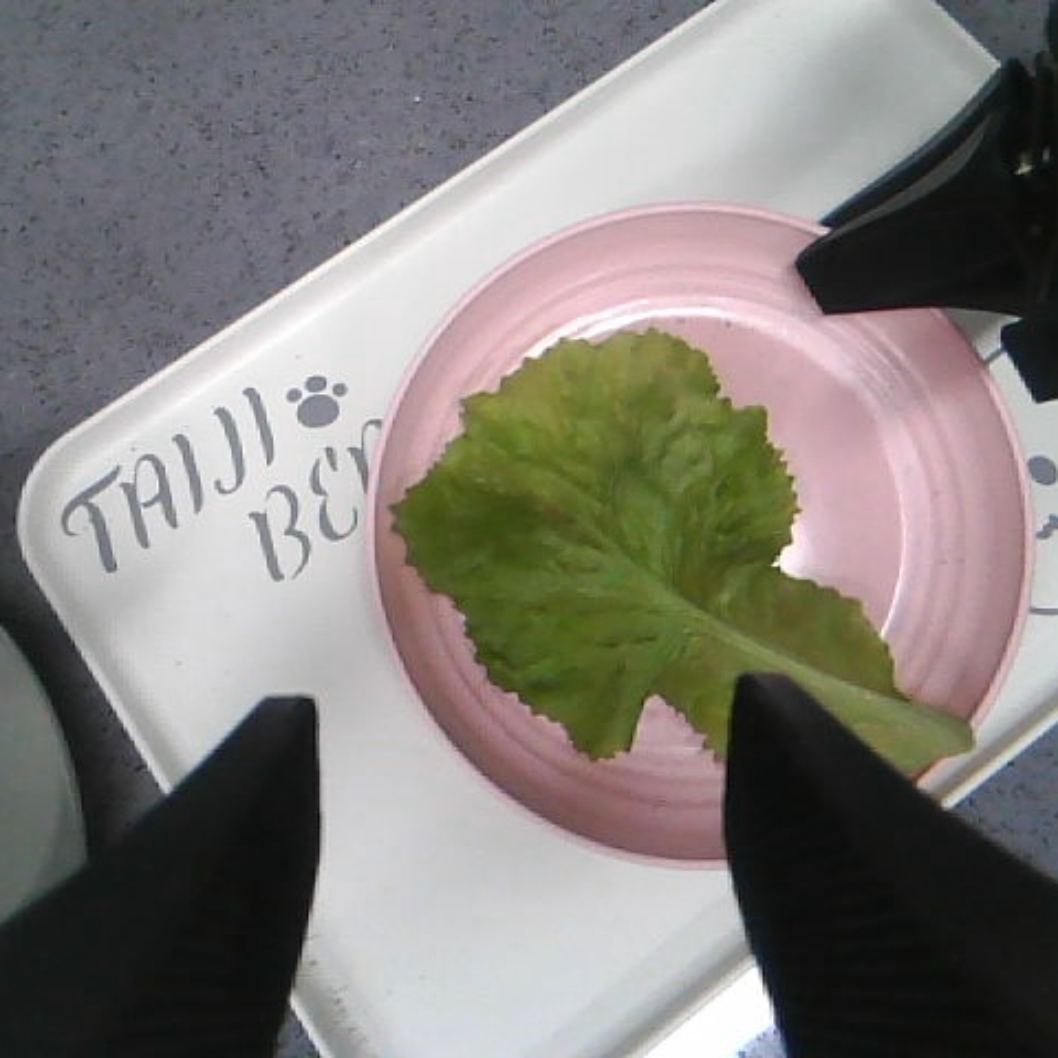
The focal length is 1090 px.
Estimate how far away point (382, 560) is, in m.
0.347
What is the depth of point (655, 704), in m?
0.350
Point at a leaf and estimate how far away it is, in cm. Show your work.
Position in the image: (609, 508)
Endpoints: (522, 698), (793, 524)
Span in pixels = √((793 - 522)² + (698 - 524)²) = 322 px
Physical span ≈ 10.3 cm
Depth = focal length · physical span / span in pixels = 1090 · 10.3 / 322 = 34.9 cm
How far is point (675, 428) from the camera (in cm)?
34.8
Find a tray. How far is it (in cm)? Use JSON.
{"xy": [192, 523], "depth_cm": 37.8}
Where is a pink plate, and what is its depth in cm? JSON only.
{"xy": [891, 430], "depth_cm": 36.9}
